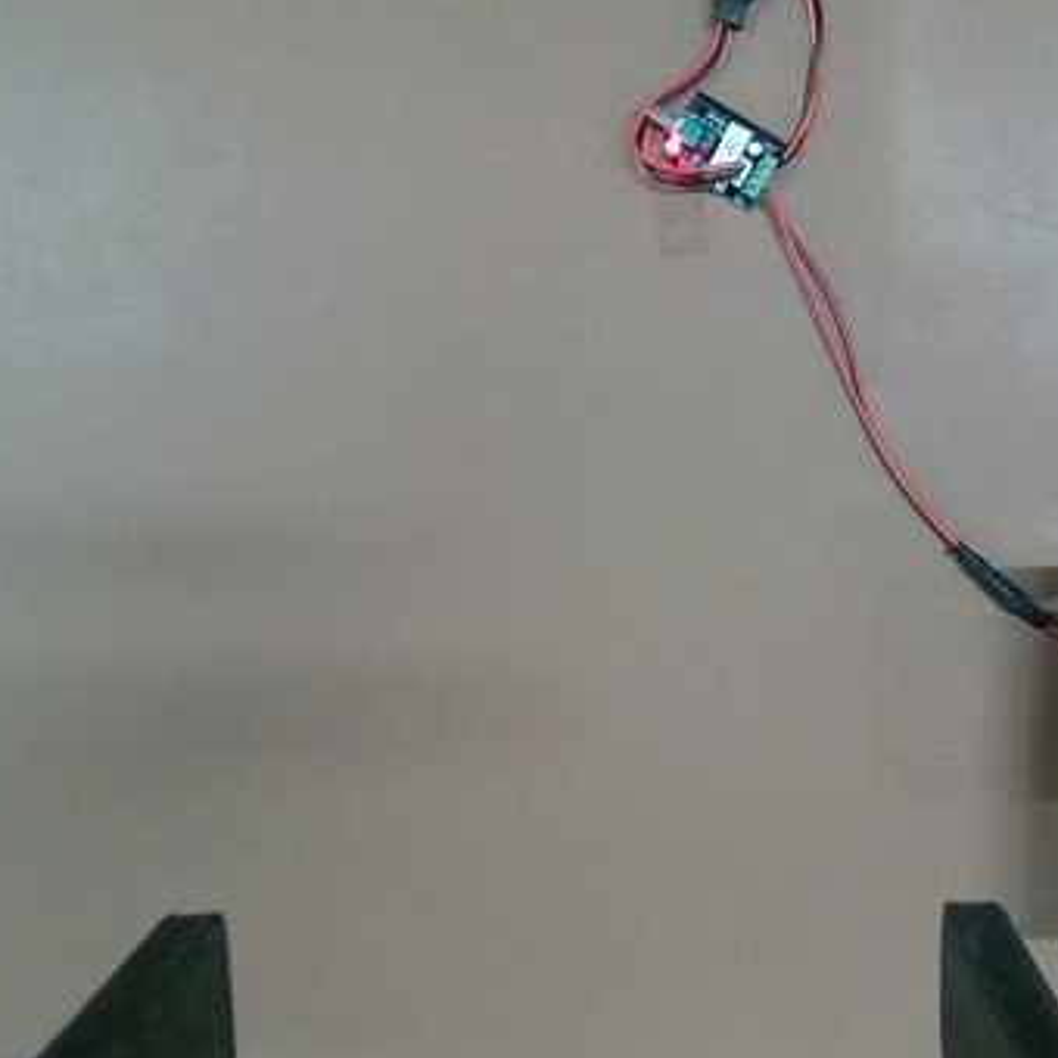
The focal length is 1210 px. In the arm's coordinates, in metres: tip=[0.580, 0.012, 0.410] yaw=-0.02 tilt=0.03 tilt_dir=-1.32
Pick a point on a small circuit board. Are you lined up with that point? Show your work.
Small circuit board: pixel (711, 138)
Where the gripper would land: (642, 510)
Offset right in the picture ≈ 0.036 m
Offset up in the picture ≈ 0.172 m
Picture right, in the arm's axes = (cos(yaw), sin(yaw)) = (cos(-0.02), sin(-0.02)) = (1.000, -0.020)
Picture up, in the arm's axes = (-sin(yaw), cos(yaw)) = (0.020, 1.000)
Move = offset right × picture right + offset up × picture up = 0.036 × (1.000, -0.020) + 0.172 × (0.020, 1.000) = (0.039, 0.171) m
Target = tip + move = (0.580, 0.012) + (0.039, 0.171) = (0.619, 0.183) m
Distance to move = √(0.039² + 0.171²) = 0.175 m
Lined up (within 0.02 m)? 0.175 ≥ 0.02, so no
